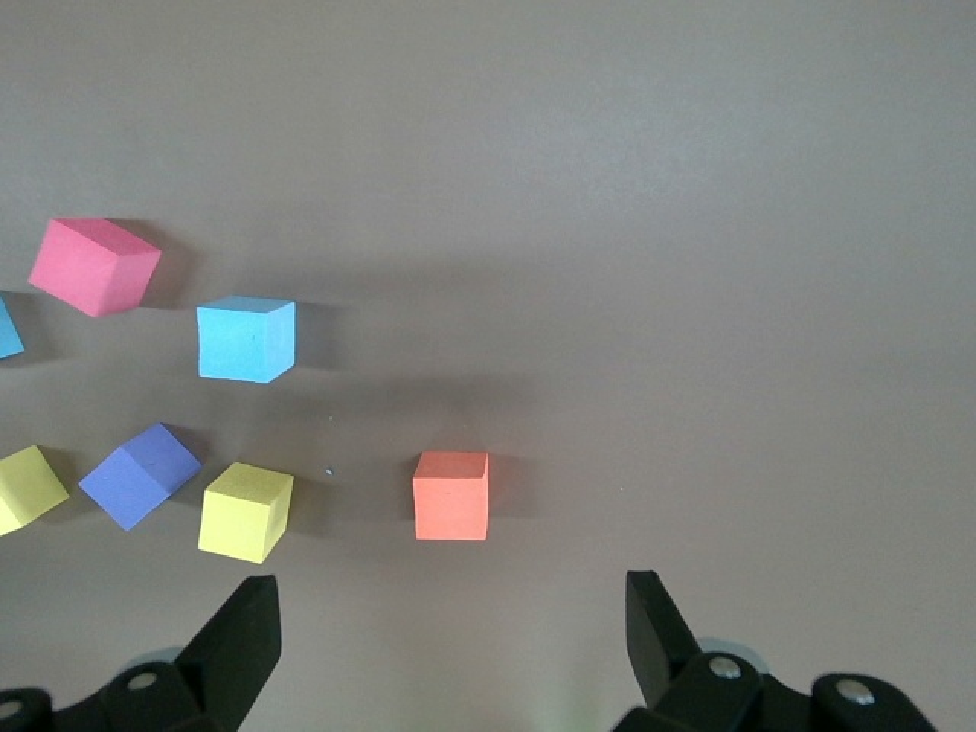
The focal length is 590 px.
**Question:** Swiping the yellow block at (246, 504) away from the gripper: right or left, from the camera's view?
(a) left (b) right
**Answer:** a

**Question:** Would a small leftward step of the gripper, as seen by the wrist camera, shrink its side-to-side gap to the light blue cube at (246, 331)?
(a) yes (b) no
**Answer:** a

**Question:** If a horizontal line sweeps down the photo from its top edge, which would it touch first, the yellow block at (246, 504) or the light blue cube at (246, 331)?
(a) the yellow block (b) the light blue cube
**Answer:** b

